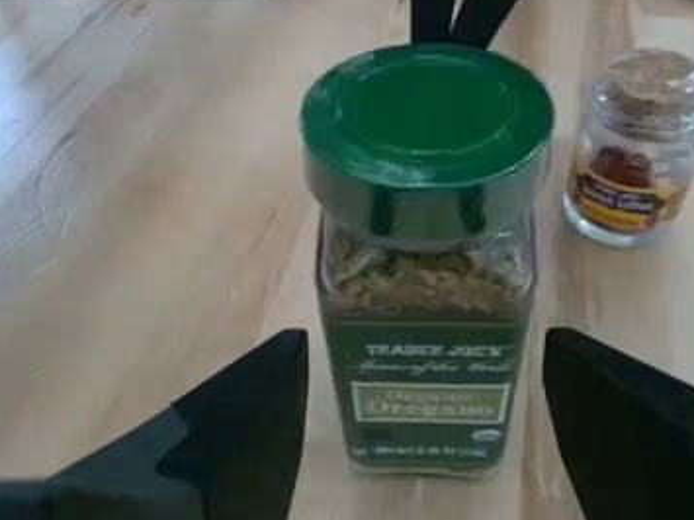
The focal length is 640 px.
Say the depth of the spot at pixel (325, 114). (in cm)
11.0 centimetres.

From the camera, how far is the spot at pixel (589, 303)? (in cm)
21.1 centimetres.

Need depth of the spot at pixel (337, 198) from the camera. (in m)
0.105 metres.

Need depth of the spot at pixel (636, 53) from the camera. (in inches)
8.0 inches.

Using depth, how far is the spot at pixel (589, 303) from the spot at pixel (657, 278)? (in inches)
1.1 inches.

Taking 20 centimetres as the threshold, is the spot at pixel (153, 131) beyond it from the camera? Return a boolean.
True

